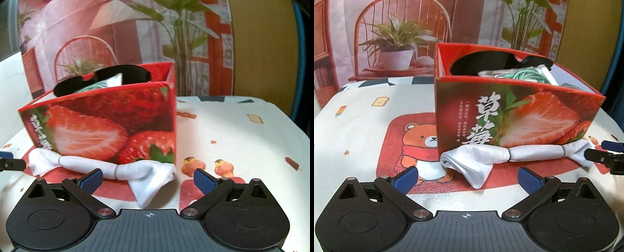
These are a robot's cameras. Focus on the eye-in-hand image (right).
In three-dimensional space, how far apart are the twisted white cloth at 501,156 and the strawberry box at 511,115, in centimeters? About 6.3 centimeters, straight-line.
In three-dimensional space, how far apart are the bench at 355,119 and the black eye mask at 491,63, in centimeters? About 30.4 centimeters, straight-line.
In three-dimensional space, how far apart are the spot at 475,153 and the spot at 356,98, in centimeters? About 37.0 centimeters, straight-line.
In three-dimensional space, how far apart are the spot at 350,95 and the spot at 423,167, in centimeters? About 35.9 centimeters, straight-line.
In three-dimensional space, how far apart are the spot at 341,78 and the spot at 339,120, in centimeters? About 43.9 centimeters, straight-line.
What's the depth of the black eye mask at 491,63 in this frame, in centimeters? I'd estimate 24.3 centimeters.
